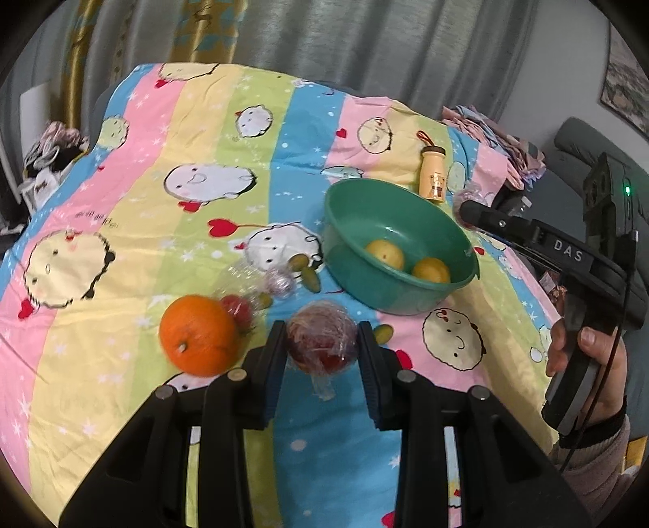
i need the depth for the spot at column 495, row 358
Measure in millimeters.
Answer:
The spot at column 495, row 358 sits about 258 millimeters away.
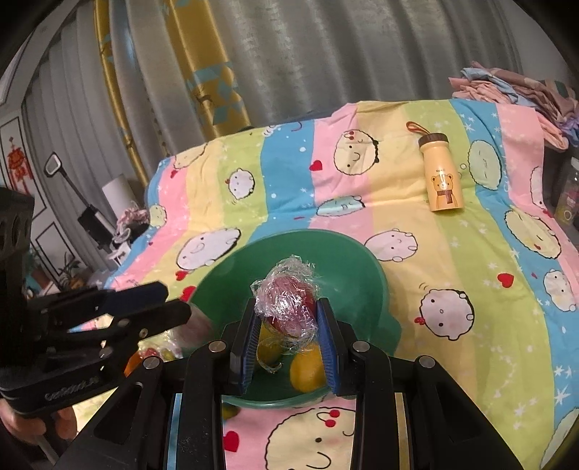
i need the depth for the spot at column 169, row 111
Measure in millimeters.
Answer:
The spot at column 169, row 111 sits about 820 millimeters away.
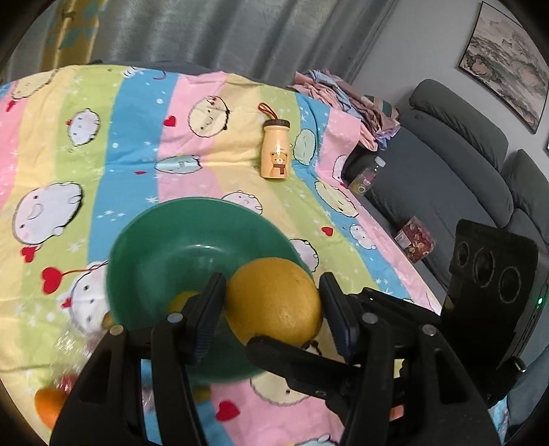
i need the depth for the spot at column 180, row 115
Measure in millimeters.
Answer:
The spot at column 180, row 115 sits about 355 millimeters away.
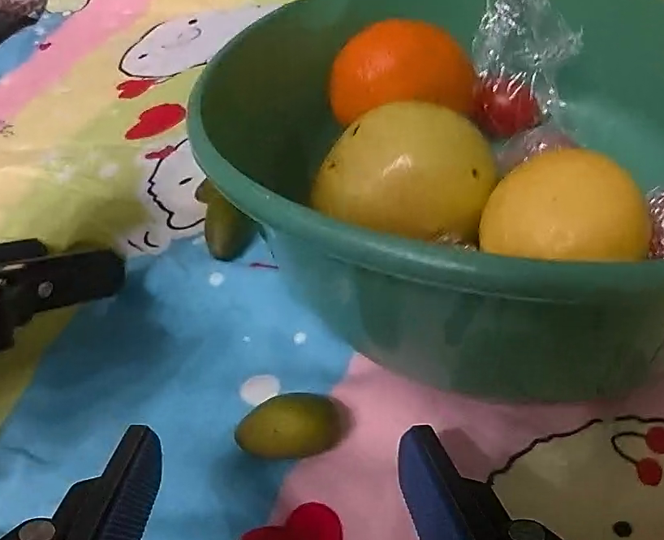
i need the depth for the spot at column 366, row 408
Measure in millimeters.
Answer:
The spot at column 366, row 408 sits about 146 millimeters away.
